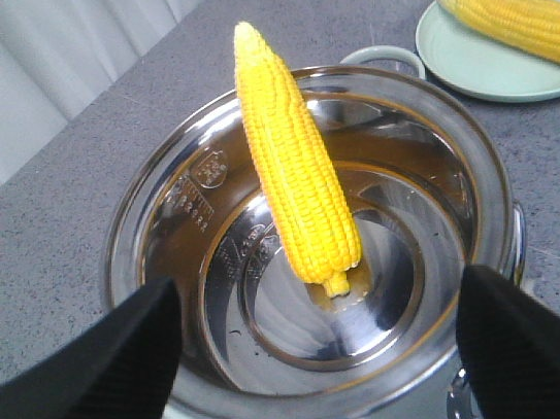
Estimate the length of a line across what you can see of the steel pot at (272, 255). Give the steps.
Physical span ≈ 23.2 cm
Opposite edges: (104, 255), (522, 255)
Apparent span = 522 − 104 = 418 px
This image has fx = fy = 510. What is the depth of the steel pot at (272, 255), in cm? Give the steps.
Depth = focal length × physical span / apparent span = 510 × 23.2 / 418 = 28.3 cm
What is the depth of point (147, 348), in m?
0.096
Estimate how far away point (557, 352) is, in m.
0.079
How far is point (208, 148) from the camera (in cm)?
36.7
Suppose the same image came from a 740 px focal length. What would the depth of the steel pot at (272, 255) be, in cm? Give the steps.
Depth = focal length × physical span / apparent span = 740 × 23.2 / 418 = 41.1 cm
